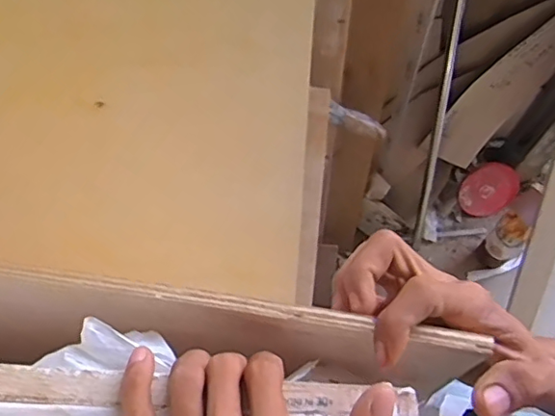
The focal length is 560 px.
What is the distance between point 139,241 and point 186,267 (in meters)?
0.101

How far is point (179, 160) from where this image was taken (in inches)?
39.70

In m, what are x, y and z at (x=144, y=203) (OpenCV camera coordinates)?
(-0.246, -0.008, 1.029)

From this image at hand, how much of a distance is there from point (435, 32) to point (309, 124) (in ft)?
1.484

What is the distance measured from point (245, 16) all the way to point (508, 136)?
0.961 meters

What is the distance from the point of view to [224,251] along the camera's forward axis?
1071mm

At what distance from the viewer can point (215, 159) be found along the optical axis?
100.9cm

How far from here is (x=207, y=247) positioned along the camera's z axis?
3.505 ft

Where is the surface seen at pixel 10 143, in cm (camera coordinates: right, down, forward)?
(-46.6, -11.3, 97.3)

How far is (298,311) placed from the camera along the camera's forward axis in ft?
1.020

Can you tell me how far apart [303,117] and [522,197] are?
65.2 cm

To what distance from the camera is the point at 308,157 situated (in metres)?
1.002

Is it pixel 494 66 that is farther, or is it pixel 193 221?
pixel 494 66

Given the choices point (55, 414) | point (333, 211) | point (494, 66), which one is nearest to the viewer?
point (55, 414)

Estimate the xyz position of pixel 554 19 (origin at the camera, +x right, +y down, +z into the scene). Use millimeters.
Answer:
(558, -379, 1125)

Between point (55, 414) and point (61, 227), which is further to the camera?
point (61, 227)

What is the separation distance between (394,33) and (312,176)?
0.338m

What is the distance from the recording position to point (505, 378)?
28.4 cm

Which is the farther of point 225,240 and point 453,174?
point 453,174

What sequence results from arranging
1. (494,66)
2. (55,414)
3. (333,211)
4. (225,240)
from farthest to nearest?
1. (333,211)
2. (494,66)
3. (225,240)
4. (55,414)

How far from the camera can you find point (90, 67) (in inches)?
36.02

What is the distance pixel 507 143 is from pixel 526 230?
34.0cm

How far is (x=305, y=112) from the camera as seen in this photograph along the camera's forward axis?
94.3 centimetres
